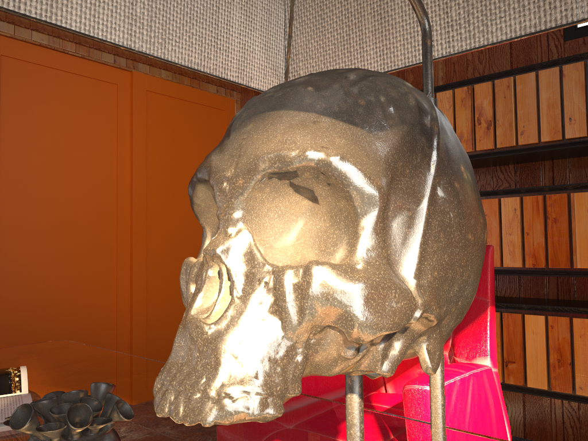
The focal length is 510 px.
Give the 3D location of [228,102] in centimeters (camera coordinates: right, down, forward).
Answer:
(-49, -88, 379)

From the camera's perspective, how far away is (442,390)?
316 mm

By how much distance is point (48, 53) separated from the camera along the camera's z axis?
2.81m

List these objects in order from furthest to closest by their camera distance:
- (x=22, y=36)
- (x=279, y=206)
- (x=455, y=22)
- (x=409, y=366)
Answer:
(x=22, y=36) → (x=409, y=366) → (x=455, y=22) → (x=279, y=206)

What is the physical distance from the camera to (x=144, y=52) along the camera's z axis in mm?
350

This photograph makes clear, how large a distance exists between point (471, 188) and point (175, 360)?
5.8 inches

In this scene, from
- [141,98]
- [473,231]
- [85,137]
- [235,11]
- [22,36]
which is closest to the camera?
[473,231]

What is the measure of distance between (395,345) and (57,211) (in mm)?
2943

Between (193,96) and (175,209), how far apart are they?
0.81 m

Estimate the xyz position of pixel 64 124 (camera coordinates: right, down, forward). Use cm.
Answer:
(-129, -54, 287)

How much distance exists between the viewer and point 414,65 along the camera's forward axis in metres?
0.38

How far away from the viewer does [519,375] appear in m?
2.22

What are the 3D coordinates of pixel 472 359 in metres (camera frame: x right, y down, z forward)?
(0.50, 0.39, 1.42)

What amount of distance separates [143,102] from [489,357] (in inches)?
104

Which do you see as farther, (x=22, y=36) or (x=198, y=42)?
(x=22, y=36)

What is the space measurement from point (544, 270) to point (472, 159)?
1.94 ft

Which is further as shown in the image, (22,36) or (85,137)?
(85,137)

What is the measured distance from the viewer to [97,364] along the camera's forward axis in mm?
1427

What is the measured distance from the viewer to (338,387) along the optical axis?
1.67 metres

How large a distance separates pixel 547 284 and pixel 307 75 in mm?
2566

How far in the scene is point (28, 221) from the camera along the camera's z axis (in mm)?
2705

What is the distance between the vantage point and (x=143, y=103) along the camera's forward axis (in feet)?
10.6

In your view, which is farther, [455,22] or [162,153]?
[162,153]
